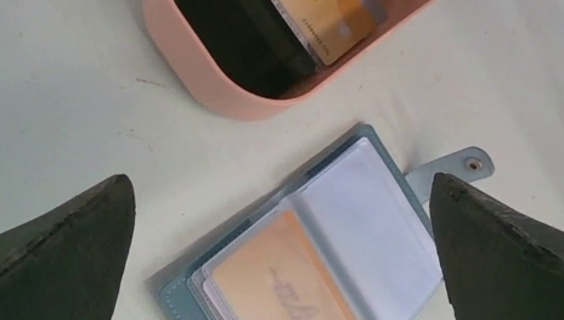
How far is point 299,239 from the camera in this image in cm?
26.4

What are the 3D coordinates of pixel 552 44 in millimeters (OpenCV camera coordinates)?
(232, -99, 439)

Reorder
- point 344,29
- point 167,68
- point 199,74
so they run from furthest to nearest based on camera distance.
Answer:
point 344,29 > point 167,68 > point 199,74

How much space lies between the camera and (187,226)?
0.249 m

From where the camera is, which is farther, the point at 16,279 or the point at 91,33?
the point at 91,33

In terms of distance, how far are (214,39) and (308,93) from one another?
0.055 metres

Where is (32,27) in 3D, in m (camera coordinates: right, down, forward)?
(-0.112, -0.060, 0.231)

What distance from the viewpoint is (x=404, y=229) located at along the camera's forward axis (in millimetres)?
300

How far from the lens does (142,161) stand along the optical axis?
0.802ft

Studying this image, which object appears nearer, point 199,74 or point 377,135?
point 199,74

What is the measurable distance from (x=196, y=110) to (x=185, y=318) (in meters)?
0.099

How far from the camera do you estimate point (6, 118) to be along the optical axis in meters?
0.219

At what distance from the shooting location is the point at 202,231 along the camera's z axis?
25.2 cm

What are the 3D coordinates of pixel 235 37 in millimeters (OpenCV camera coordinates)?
(-24, -64, 267)

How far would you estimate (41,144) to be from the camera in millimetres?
224

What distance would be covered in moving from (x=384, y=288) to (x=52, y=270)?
21.7 centimetres

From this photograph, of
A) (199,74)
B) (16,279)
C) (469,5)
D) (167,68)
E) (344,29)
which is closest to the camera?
(16,279)

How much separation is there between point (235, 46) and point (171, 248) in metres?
0.105

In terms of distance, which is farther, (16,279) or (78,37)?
(78,37)

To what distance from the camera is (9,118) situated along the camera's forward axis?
220mm

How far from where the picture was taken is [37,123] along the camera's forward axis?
0.225m

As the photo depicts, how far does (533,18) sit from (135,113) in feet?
1.152

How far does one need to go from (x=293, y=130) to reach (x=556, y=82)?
268 millimetres
